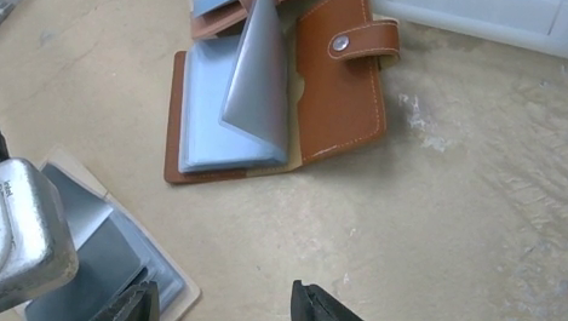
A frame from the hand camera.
Q1. i need the depth for the surface at column 245, row 107
A1. Approx. 11.9 inches

Q2. How far away from the viewer does the holder @ column 176, row 275 sit?
A2. Approx. 12.5 inches

Q3. Does the surface at column 287, row 75 lie farther from the camera than the surface at column 562, row 228? Reply YES or NO.
A3. YES

Q4. Using depth, how far is the surface at column 514, row 172 from the holder @ column 176, row 275?
A4. Approx. 8.0 inches

Q5. Let me check the distance from the surface at column 457, row 282 to the surface at column 332, row 290.
A5. Approx. 2.6 inches

Q6. Now find how far the surface at column 245, row 107 is from the surface at column 562, row 228.
A6. Approx. 7.0 inches

Q7. I want to know how far the surface at column 287, row 75 is from the surface at column 124, row 145.
A7. Approx. 5.3 inches

